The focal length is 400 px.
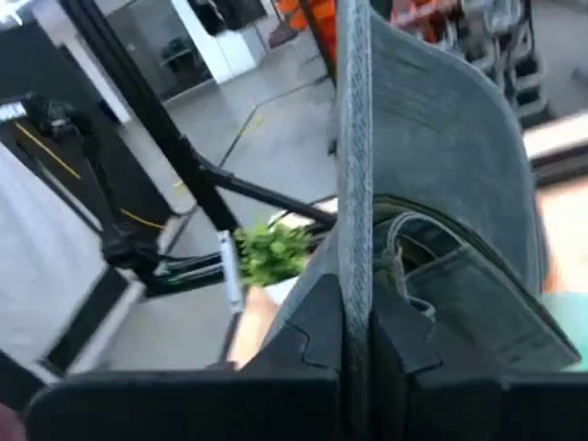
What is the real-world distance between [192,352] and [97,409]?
82.42 inches

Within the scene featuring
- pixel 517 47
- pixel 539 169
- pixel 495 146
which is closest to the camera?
pixel 495 146

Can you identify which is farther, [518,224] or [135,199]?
[135,199]

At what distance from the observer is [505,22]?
6.429 ft

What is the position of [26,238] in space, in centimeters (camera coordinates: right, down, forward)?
(-147.3, 9.8, 219.2)

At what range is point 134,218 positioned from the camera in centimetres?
295.4

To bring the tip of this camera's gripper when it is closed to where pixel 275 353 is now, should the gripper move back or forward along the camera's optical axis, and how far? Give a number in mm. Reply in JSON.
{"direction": "back", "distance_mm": 45}

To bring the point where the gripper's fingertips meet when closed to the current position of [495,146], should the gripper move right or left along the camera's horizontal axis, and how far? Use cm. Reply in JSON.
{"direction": "right", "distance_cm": 7.5}

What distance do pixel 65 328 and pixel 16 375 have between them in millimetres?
312

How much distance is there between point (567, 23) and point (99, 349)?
4348 mm

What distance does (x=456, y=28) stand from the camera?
6.970ft

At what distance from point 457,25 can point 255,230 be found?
6.855ft

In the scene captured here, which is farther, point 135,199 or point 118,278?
point 135,199

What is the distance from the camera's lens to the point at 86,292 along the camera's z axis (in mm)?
2376

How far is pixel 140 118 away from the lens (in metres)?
0.637

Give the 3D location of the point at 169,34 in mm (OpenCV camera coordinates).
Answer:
(-1719, -2573, 5483)

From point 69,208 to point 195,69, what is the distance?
12.869 ft

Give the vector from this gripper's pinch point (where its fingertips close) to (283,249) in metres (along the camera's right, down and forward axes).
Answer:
(-0.029, 0.024, 0.478)

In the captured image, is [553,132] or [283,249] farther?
[553,132]

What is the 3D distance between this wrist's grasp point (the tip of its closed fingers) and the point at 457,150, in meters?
0.092

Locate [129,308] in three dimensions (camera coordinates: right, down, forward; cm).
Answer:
(-103.6, 55.3, 249.8)

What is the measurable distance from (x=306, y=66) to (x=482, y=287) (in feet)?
9.491

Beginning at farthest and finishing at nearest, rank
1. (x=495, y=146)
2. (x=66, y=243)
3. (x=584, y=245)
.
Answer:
1. (x=66, y=243)
2. (x=584, y=245)
3. (x=495, y=146)

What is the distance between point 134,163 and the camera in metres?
3.180

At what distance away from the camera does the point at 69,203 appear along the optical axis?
8.313 feet

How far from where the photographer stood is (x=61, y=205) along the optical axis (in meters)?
2.487

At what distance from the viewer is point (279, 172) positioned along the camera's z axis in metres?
3.265
